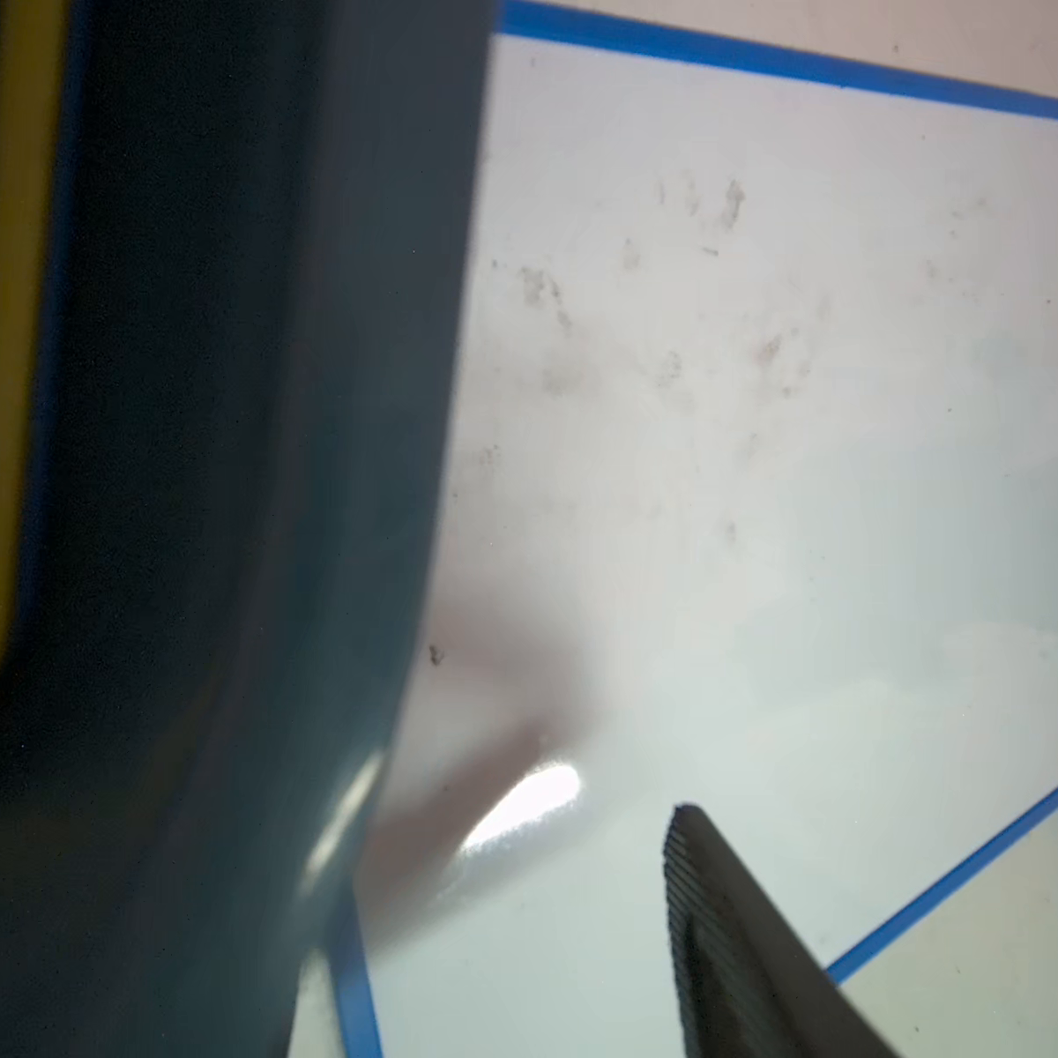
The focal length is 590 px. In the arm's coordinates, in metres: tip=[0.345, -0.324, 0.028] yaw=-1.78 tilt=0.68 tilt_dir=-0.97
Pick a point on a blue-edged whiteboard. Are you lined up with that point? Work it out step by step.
Blue-edged whiteboard: at (785, 582)
Spot straight below the gripper: (427, 818)
Error right in the image ≈ 0.096 m
Error up in the image ≈ 0.037 m
Image right, in the arm's axes = (cos(yaw), sin(yaw)) = (cos(-1.78), sin(-1.78)) = (-0.208, -0.978)
Image up, in the arm's axes = (-sin(yaw), cos(yaw)) = (0.978, -0.208)
Move = error right * image right + error up * image up = 0.096 * (-0.208, -0.978) + 0.037 * (0.978, -0.208) = (0.016, -0.102) m
New position = tip + move = (0.345, -0.324) + (0.016, -0.102) = (0.361, -0.426) m
Length of the move = sqrt(0.016^2 + (-0.102)^2) = 0.103 m
Lined up (within 0.02 m)? 0.103 >= 0.02, so no
